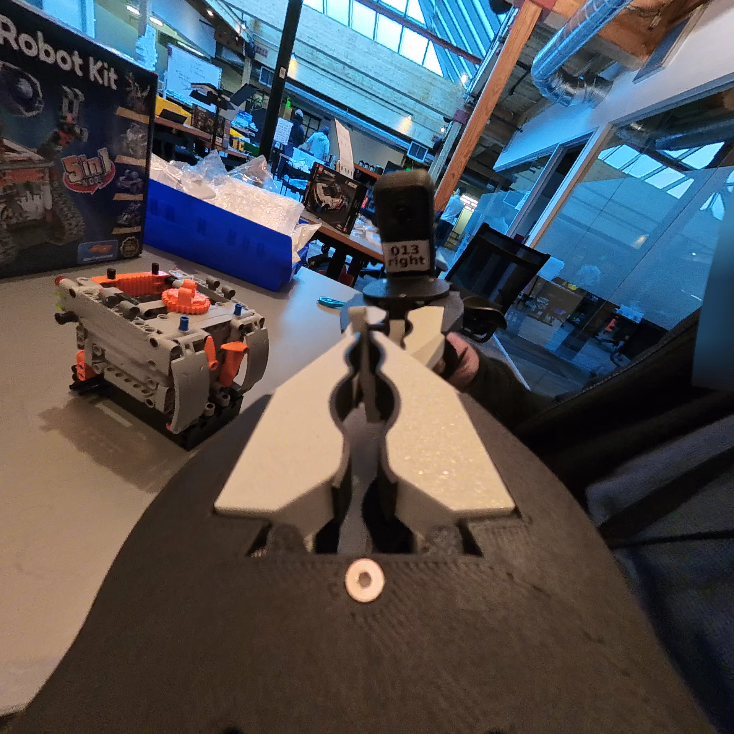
<question>Could you estimate how far the blue bin near 222,234 is from the camera?</question>
<answer>approx. 0.488m</answer>
<question>Could you estimate how far the kit box near 67,159 is from the camera?</question>
<answer>approx. 0.308m</answer>
<question>Could you estimate how far the point at 578,2 is from the camera?</question>
<answer>approx. 2.714m</answer>
<question>Could you estimate how far the grey table near 59,496 is from the camera?</question>
<answer>approx. 0.180m</answer>
<question>Could you estimate how far the point at 324,378 is from the camera?</question>
<answer>approx. 0.102m</answer>
<question>Could you estimate how far the point at 232,473 is from the camera?</question>
<answer>approx. 0.071m</answer>
<question>which of the point at 644,305 and the point at 589,468 does the camera see from farther away</question>
<answer>the point at 644,305</answer>
<question>Compute the depth of the point at 82,193 in camera coordinates.</question>
<answer>approx. 0.336m</answer>
